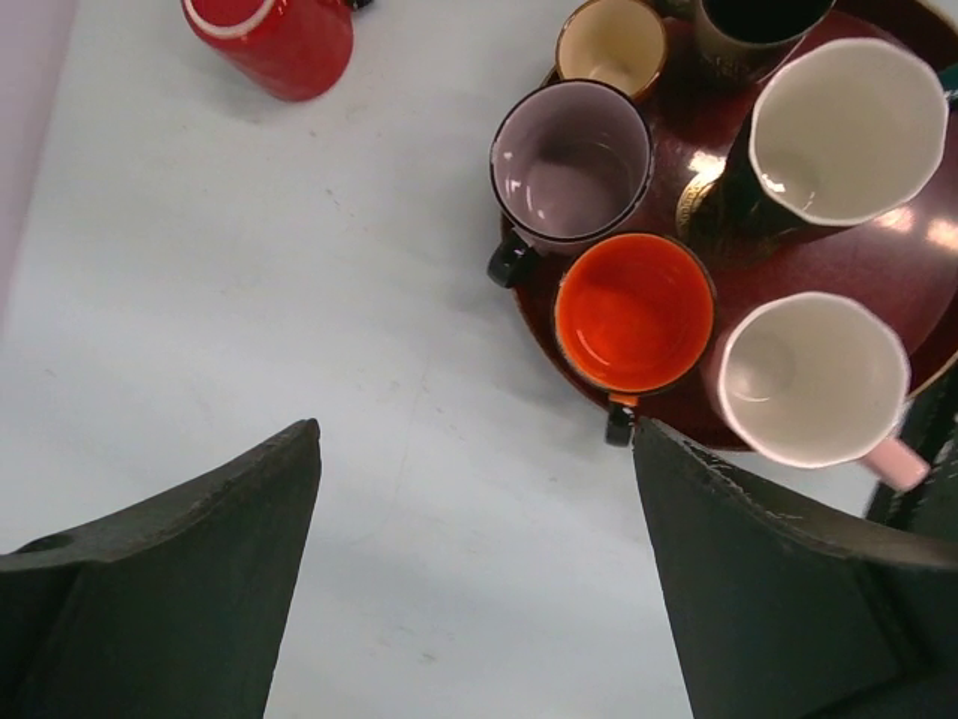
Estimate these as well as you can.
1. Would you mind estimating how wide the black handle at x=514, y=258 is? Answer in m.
Around 0.029 m, I'd say.
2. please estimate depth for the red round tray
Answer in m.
Depth: 0.363 m.
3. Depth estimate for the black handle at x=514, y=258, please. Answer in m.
Looks like 0.339 m.
